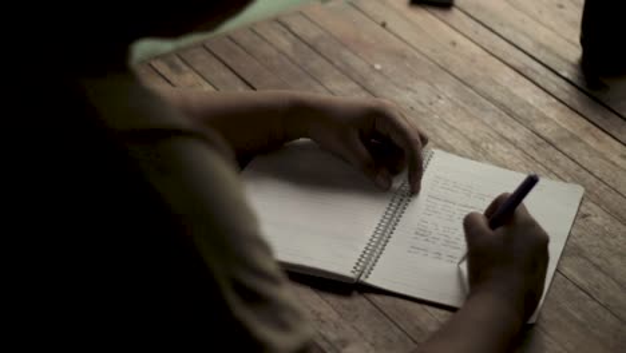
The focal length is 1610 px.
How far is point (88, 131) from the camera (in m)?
0.95
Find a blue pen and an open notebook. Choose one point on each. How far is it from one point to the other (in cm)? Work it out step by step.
Blue pen: pixel (510, 203), depth ≈ 133.4 cm
Open notebook: pixel (389, 221), depth ≈ 140.1 cm
Difference across the image ≈ 9.8 cm
Depth difference = 140.1 − 133.4 = 6.7 cm
Straight-line distance = √(difference across the image² + depth difference²) = √(9.8² + 6.7²) = 11.9 cm
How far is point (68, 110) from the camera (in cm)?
94.7
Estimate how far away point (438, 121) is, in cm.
155.6
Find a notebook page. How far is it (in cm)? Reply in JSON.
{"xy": [444, 233], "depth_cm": 139.4}
